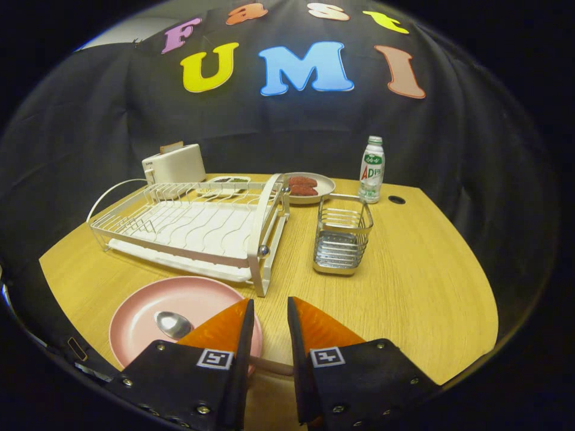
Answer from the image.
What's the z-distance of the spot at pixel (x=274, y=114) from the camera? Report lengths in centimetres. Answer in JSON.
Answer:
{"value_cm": 62.9}
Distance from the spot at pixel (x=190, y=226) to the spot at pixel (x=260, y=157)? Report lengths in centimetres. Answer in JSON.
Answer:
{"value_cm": 45.4}
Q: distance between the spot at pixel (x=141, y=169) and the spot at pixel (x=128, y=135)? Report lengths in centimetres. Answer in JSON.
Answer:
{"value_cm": 25.1}
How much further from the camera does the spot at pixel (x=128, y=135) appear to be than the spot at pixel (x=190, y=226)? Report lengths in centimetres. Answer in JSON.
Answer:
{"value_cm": 32.4}
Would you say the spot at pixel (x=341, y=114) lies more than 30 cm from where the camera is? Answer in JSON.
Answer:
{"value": true}
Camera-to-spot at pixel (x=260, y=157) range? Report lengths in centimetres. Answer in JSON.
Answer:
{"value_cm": 72.7}
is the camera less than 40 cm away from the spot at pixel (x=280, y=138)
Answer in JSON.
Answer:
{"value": false}
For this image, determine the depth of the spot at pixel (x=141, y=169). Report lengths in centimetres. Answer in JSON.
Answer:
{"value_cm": 83.2}
